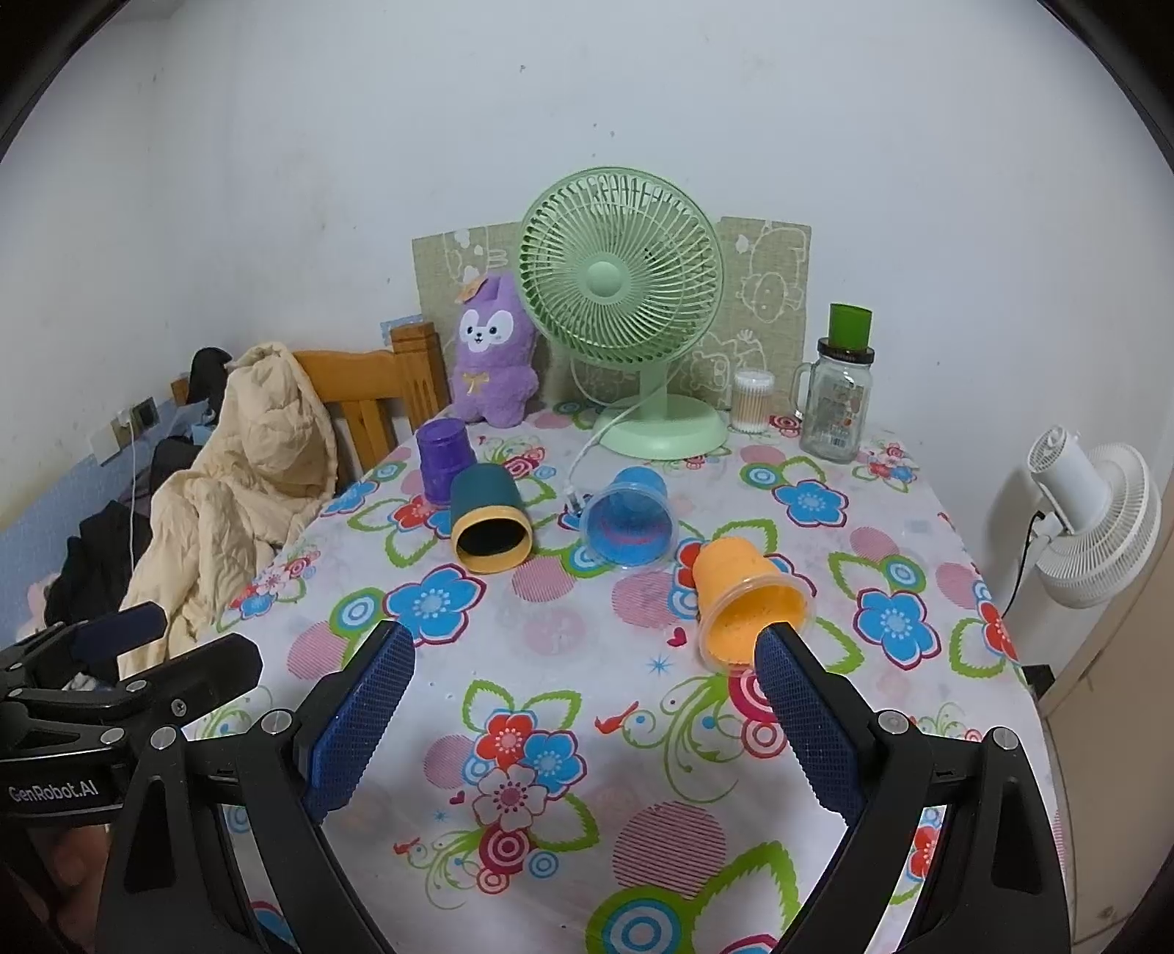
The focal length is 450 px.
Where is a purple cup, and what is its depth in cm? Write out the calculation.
Pixel: (446, 452)
Endpoints: (421, 465), (474, 457)
Apparent size = sqrt((474 - 421)^2 + (465 - 457)^2) = 54 px
Actual size: about 5.6 cm
Depth = focal length * actual size / apparent size = 450 * 5.6 / 54 = 46.7 cm
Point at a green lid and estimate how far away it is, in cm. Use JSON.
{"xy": [850, 323], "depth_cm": 41.5}
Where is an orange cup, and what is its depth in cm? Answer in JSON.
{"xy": [731, 588], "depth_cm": 25.0}
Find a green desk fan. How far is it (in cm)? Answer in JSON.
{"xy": [617, 253], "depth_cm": 37.4}
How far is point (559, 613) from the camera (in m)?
0.333
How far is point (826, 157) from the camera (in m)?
0.402
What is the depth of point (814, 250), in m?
0.482
